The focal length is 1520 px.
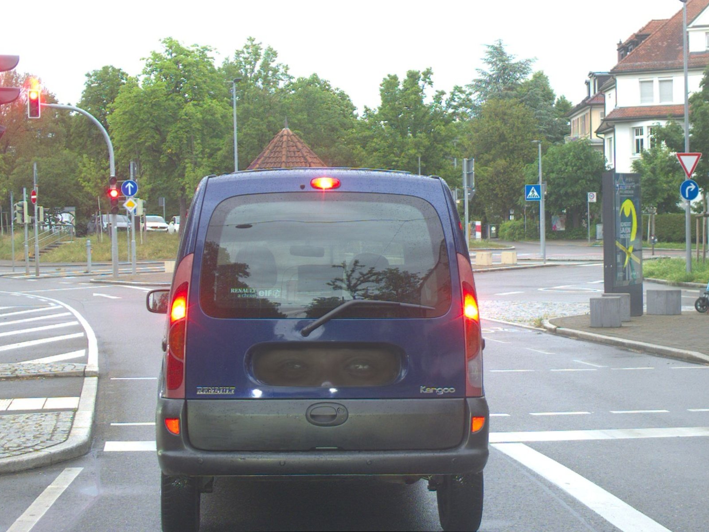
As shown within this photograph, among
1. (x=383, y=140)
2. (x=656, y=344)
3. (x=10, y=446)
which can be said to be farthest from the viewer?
(x=383, y=140)

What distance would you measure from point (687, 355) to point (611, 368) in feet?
5.37

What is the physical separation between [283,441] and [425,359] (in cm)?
76

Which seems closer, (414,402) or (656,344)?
(414,402)

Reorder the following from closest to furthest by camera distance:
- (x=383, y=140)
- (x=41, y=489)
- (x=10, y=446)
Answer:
(x=41, y=489)
(x=10, y=446)
(x=383, y=140)

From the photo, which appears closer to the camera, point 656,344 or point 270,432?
point 270,432

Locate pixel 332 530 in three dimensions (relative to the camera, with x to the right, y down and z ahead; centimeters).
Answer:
(-11, 128, 739)

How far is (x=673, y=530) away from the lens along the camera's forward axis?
796 cm

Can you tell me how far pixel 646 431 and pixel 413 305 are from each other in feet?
17.5

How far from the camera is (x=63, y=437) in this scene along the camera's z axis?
10.7 metres

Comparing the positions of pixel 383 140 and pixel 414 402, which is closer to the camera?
pixel 414 402

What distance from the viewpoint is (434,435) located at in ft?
23.0

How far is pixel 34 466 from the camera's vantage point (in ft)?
31.9

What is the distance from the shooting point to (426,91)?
79.7 metres

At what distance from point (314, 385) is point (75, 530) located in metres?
1.72

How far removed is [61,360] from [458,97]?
61212 mm

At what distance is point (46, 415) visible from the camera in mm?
12380

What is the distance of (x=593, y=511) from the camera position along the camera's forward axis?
8.41 m

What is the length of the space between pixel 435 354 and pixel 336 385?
49 cm

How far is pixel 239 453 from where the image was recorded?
7.05m

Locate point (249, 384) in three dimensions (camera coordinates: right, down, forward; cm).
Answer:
(-48, 54, 702)

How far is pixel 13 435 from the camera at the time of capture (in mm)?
10846

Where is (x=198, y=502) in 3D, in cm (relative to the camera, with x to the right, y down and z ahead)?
(-73, 109, 709)
